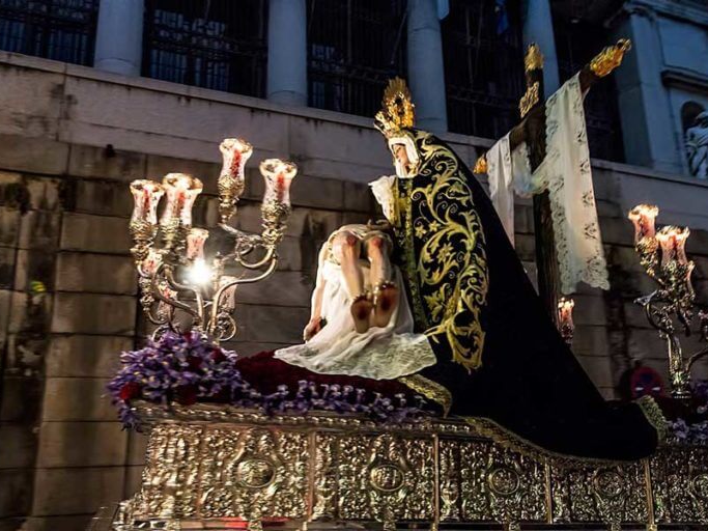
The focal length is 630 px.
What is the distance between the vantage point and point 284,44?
43.4ft

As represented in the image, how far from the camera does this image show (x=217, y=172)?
7.62 meters

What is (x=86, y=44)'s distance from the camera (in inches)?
511

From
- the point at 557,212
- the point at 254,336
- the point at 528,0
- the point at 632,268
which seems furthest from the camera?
the point at 528,0

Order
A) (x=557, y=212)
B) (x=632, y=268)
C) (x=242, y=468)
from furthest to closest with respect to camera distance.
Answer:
(x=632, y=268) → (x=557, y=212) → (x=242, y=468)

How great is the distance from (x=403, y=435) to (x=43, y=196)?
16.1 ft

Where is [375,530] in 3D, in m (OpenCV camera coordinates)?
(0.13, 1.63, 3.91)

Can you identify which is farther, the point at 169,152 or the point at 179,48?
the point at 179,48

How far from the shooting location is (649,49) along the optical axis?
17.5 meters

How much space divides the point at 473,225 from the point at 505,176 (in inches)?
69.7

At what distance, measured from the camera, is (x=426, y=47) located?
1462 centimetres

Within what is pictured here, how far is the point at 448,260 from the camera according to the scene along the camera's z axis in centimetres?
469

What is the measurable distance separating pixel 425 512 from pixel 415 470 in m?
0.27

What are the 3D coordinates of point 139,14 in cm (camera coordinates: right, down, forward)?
(-417, -488, 1222)

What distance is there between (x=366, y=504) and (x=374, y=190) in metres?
2.55

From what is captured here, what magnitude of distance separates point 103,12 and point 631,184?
10132 mm

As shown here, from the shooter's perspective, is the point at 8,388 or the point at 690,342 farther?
the point at 690,342

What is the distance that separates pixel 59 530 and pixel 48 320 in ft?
6.66

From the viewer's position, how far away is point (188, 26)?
46.2 ft

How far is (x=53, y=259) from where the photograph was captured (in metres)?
6.64

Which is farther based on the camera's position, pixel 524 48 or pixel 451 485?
pixel 524 48

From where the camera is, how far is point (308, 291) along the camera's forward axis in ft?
25.2

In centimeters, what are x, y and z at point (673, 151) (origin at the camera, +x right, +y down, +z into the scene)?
(818, -291, 1642)
